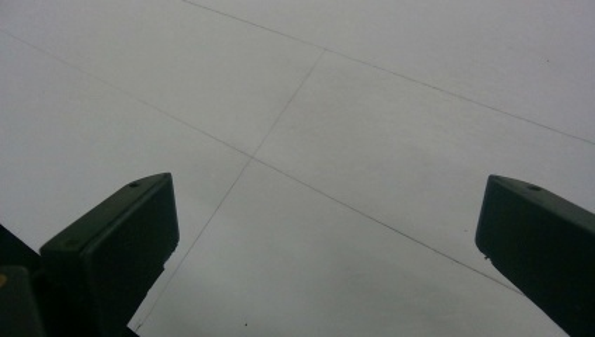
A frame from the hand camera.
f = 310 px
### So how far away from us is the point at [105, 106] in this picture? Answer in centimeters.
21 centimeters

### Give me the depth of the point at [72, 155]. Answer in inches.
8 inches

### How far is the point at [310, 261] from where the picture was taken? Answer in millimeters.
157 millimeters

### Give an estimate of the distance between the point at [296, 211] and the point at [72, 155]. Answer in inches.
6 inches

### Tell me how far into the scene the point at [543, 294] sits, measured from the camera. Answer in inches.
3 inches

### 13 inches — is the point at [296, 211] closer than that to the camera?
yes

